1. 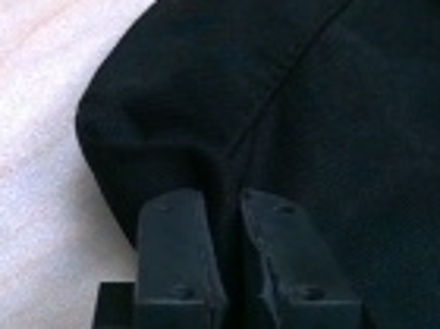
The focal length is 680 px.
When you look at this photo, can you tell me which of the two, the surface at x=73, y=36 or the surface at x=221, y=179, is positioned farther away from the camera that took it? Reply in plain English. The surface at x=73, y=36 is further.
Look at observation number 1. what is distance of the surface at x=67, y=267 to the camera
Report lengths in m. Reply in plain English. I'd say 0.109 m.
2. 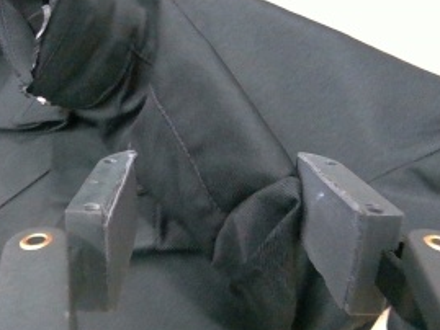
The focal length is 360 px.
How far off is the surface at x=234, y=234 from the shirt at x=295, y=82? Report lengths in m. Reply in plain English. Best guess: 0.092 m.
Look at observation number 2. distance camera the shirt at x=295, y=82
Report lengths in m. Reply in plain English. Its depth is about 0.167 m.
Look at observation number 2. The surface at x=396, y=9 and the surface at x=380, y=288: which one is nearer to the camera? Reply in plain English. That's the surface at x=380, y=288.
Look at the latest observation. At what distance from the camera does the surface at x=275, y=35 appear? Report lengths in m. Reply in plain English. Roughly 0.178 m from the viewpoint.
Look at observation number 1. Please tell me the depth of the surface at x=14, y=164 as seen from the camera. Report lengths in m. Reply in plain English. 0.116 m.
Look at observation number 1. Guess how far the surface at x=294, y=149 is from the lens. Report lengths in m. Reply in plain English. I'd say 0.110 m.
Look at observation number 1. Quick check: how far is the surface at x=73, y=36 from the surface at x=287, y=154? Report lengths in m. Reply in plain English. Around 0.050 m.
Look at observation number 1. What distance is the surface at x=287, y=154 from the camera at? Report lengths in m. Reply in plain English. Its depth is about 0.109 m.
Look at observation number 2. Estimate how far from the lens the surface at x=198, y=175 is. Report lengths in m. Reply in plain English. 0.128 m.
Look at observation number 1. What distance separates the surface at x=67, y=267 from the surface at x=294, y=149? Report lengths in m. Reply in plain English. About 0.041 m.
